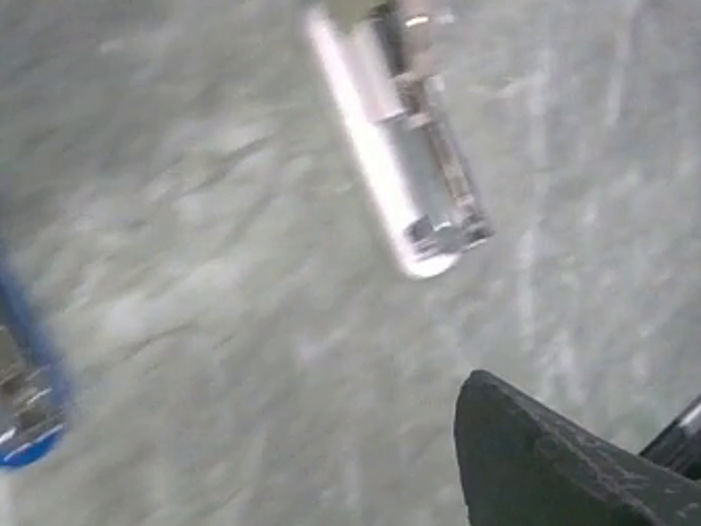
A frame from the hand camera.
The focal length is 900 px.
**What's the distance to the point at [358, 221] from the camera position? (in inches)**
Approximately 12.8 in

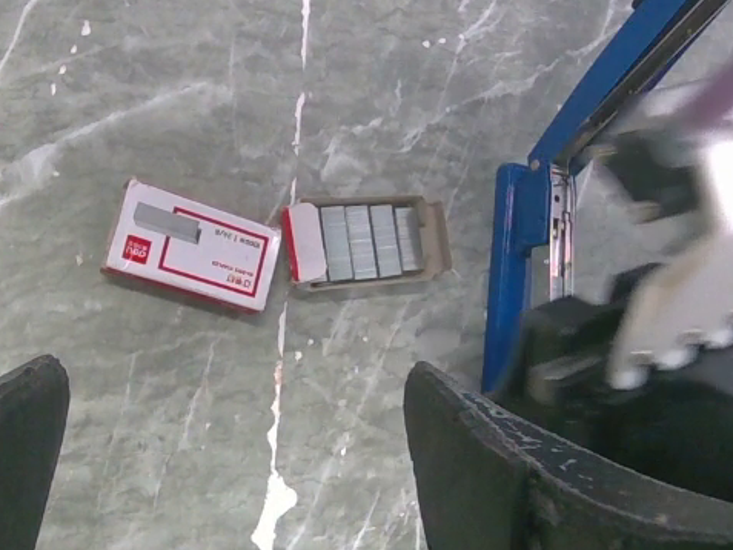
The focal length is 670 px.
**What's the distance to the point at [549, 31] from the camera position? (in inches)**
Approximately 15.9 in

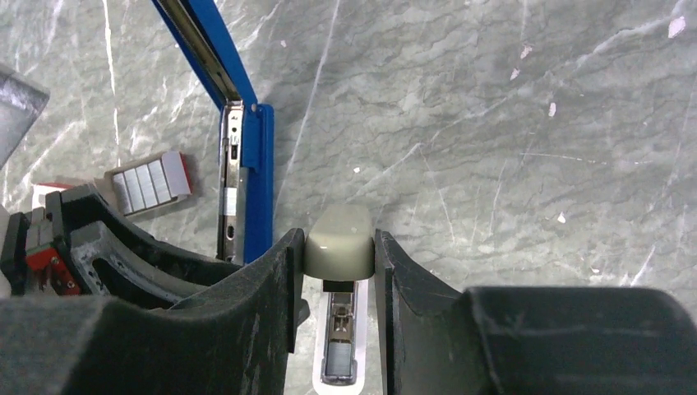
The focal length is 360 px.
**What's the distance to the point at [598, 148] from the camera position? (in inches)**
Approximately 8.4 in

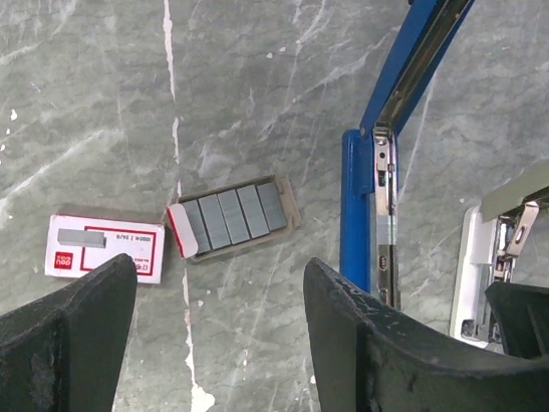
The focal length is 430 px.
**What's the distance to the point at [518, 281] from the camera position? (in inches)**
Approximately 13.8 in

